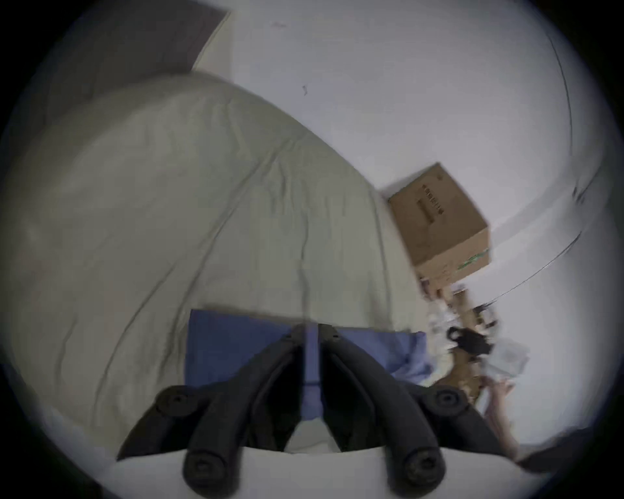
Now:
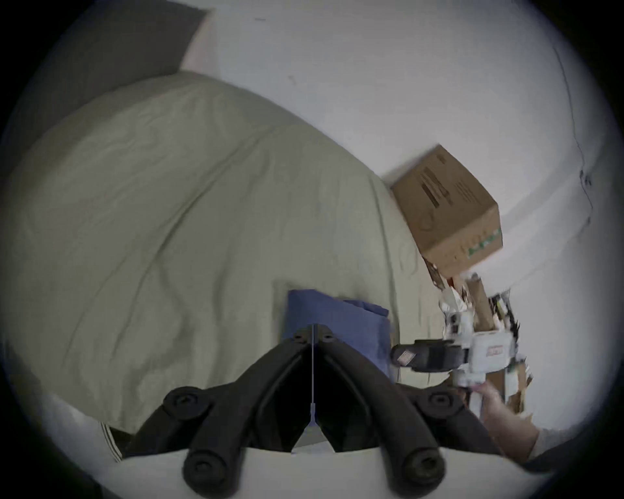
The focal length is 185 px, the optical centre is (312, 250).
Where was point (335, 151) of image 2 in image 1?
[340, 165]
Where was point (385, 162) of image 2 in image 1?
[384, 177]
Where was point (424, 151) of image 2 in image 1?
[423, 168]
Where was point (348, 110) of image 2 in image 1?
[355, 124]
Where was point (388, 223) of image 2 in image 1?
[386, 239]
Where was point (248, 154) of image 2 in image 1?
[267, 170]
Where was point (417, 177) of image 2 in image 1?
[414, 193]
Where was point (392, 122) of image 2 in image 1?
[395, 139]
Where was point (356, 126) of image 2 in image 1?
[361, 141]
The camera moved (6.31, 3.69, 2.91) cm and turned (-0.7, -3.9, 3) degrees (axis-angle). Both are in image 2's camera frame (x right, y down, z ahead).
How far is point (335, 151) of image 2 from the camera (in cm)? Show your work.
Same point in image 1: (340, 165)
Lens distortion: too large to triangulate
Depth ~ 82.8 cm
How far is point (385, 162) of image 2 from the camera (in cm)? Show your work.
Same point in image 1: (384, 177)
Lens distortion: too large to triangulate
Depth ~ 108.4 cm
